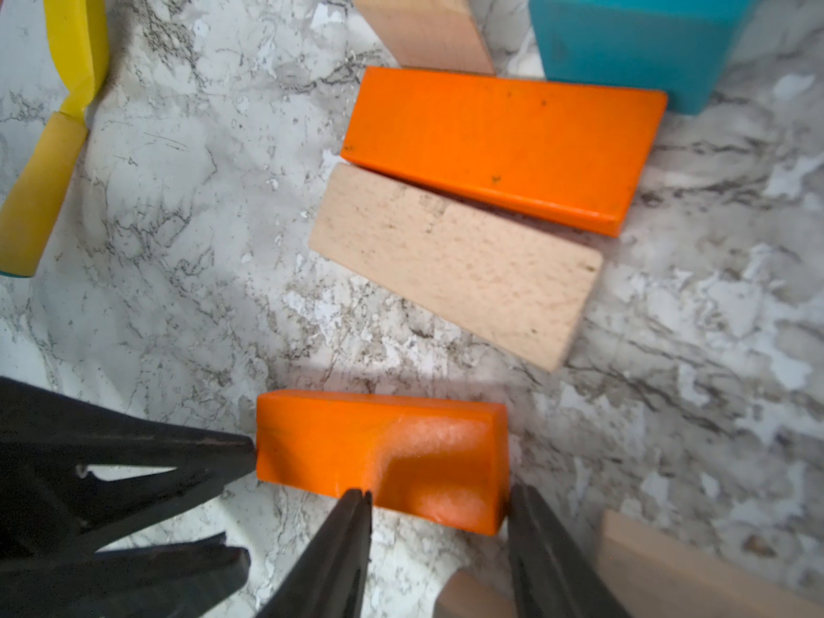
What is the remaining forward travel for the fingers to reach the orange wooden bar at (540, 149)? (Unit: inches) About 1.2 inches
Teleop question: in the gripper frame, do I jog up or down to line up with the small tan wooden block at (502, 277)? Up
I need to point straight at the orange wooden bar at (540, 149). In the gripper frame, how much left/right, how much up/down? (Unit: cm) Right by 2.7 centimeters, up by 8.3 centimeters
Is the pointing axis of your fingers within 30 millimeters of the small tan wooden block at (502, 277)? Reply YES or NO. NO
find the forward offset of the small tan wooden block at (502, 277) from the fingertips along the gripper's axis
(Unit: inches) About 0.8 inches
